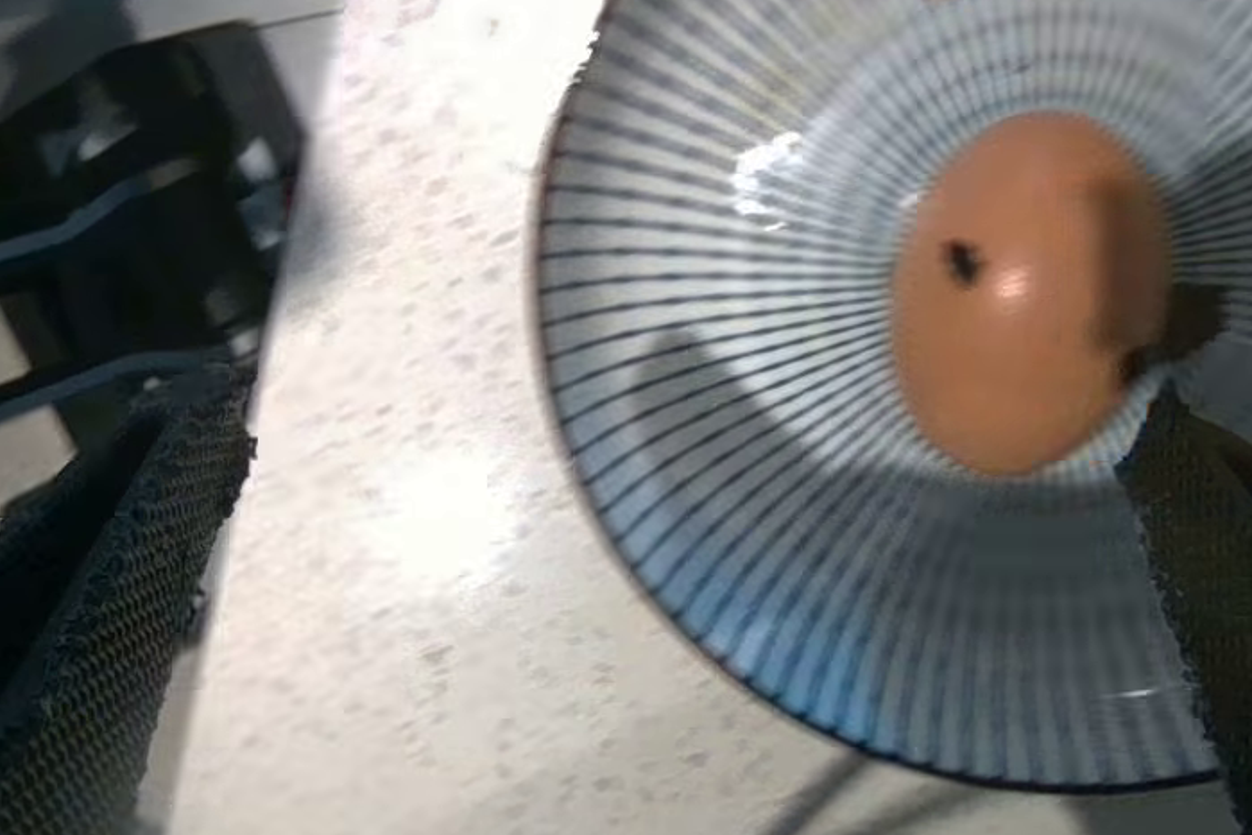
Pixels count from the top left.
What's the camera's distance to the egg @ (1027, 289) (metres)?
0.169 metres

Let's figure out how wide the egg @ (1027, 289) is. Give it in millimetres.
41 millimetres

